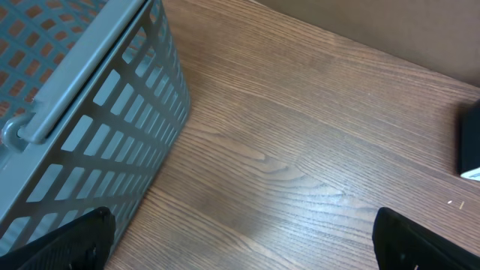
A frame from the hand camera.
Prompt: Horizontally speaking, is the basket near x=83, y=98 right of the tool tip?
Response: nope

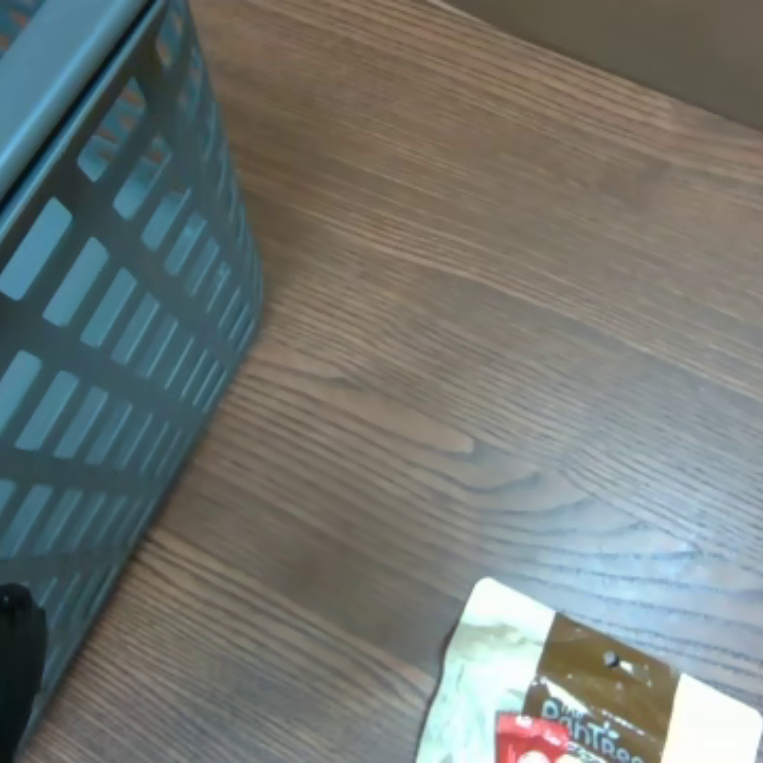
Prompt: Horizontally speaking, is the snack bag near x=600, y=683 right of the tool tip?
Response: yep

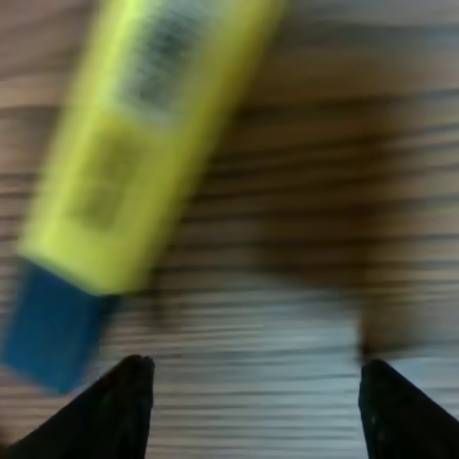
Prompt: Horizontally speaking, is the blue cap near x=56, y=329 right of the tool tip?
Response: nope

